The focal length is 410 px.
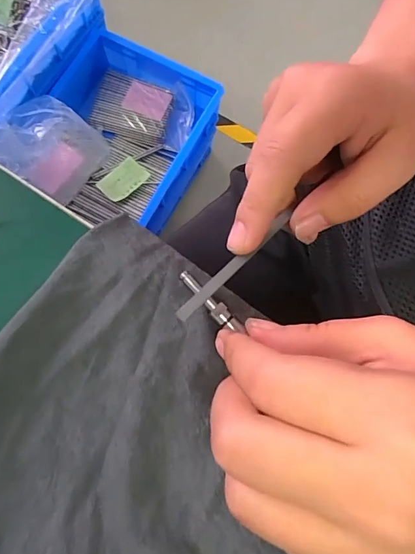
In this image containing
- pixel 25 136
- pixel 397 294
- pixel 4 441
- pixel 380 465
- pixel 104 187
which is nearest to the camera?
pixel 380 465

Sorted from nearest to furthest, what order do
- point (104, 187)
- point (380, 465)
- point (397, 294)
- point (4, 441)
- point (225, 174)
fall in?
point (380, 465) → point (4, 441) → point (397, 294) → point (104, 187) → point (225, 174)

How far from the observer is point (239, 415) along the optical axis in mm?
134

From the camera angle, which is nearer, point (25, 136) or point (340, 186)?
point (340, 186)

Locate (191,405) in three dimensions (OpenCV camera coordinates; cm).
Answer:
(-0.7, 4.8, 17.3)

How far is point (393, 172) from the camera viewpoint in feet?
0.568

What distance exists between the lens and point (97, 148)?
2.479 ft

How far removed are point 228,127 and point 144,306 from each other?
0.867 m

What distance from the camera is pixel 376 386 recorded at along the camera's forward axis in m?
0.122

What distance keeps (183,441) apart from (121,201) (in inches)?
26.12

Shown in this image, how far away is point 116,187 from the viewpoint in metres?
0.780

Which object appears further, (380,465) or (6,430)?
(6,430)

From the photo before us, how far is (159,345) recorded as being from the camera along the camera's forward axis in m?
0.174

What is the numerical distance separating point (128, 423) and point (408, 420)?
0.100 meters

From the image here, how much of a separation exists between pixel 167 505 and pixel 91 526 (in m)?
0.028

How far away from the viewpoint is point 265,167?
157 mm

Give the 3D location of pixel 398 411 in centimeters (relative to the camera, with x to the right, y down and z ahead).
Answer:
(5.0, 3.4, 11.7)

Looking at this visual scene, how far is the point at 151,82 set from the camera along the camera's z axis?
2.679 feet

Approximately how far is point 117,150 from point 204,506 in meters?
0.753

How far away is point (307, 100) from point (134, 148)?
2.369 ft

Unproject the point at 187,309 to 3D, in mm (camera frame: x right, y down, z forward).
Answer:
(-8, 10, 158)

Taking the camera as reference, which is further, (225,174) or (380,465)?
(225,174)

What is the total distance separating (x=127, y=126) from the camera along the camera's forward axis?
0.822 metres
